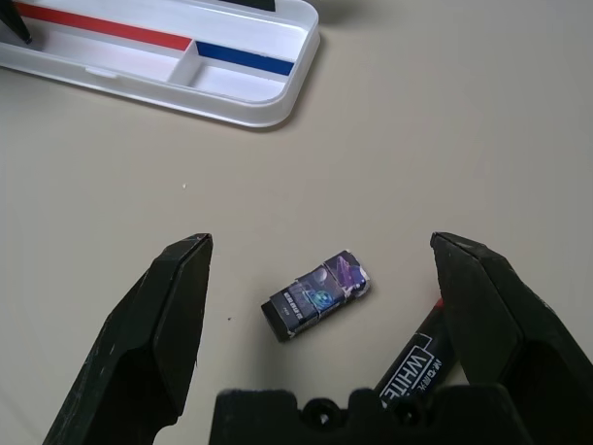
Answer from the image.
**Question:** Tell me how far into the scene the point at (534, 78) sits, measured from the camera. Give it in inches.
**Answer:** It's roughly 8.1 inches from the lens.

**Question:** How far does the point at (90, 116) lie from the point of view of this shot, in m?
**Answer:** It's about 0.206 meters away.

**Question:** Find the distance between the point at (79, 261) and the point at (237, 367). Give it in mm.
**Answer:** Straight line: 87 millimeters.

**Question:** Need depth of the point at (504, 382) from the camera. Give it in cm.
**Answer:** Roughly 8.0 centimeters from the viewpoint.

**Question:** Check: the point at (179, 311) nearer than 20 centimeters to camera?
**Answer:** yes

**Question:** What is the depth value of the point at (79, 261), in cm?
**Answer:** It's 16.9 centimeters away.

